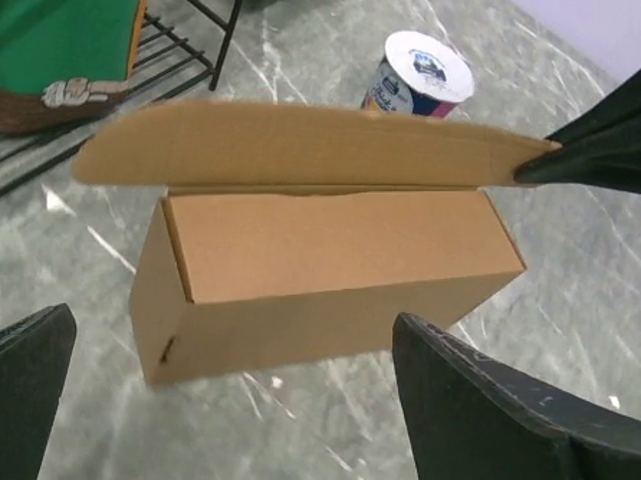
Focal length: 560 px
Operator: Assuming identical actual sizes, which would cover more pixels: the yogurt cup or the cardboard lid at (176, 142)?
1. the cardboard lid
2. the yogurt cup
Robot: 1
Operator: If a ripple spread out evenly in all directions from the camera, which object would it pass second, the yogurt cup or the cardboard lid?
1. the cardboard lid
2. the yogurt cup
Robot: 2
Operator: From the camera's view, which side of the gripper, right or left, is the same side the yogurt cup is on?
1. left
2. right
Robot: 2
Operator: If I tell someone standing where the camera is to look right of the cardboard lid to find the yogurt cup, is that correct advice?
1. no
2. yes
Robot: 2
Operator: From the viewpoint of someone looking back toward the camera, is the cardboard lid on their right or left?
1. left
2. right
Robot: 2
